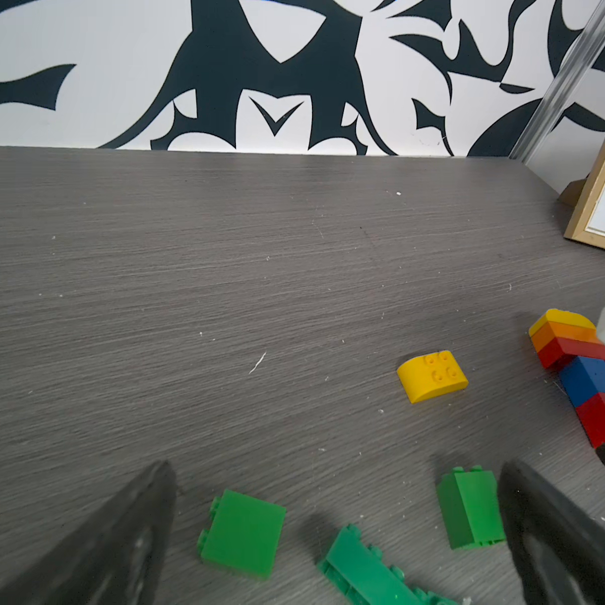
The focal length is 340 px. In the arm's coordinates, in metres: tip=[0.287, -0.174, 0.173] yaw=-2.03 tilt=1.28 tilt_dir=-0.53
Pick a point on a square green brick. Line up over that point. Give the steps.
Square green brick: pixel (239, 543)
Going straight down, the gripper lands at: (270, 579)
Gap right in the picture: about -0.021 m
Gap up in the picture: about 0.009 m
Picture right, in the arm's axes = (cos(yaw), sin(yaw)) = (cos(-2.03), sin(-2.03)) = (-0.443, -0.896)
Picture up, in the arm's axes = (-sin(yaw), cos(yaw)) = (0.896, -0.443)
Move = gap right * picture right + gap up * picture up = -0.021 * (-0.443, -0.896) + 0.009 * (0.896, -0.443) = (0.017, 0.015) m
Target = tip + move = (0.287, -0.174) + (0.017, 0.015) = (0.304, -0.159) m
Length of the move = sqrt(0.017^2 + 0.015^2) = 0.023 m
Lined up already (within 0.02 m)? 0.023 >= 0.02, so no
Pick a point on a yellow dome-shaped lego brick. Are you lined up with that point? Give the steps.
Yellow dome-shaped lego brick: pixel (431, 374)
Going straight down, the gripper lands at: (270, 579)
Gap right in the picture: about 0.124 m
Gap up in the picture: about 0.136 m
Picture right, in the arm's axes = (cos(yaw), sin(yaw)) = (cos(-2.03), sin(-2.03)) = (-0.443, -0.896)
Picture up, in the arm's axes = (-sin(yaw), cos(yaw)) = (0.896, -0.443)
Move = gap right * picture right + gap up * picture up = 0.124 * (-0.443, -0.896) + 0.136 * (0.896, -0.443) = (0.067, -0.171) m
Target = tip + move = (0.287, -0.174) + (0.067, -0.171) = (0.354, -0.345) m
Length of the move = sqrt(0.067^2 + (-0.171)^2) = 0.184 m
Lined up (within 0.02 m)? 0.184 >= 0.02, so no
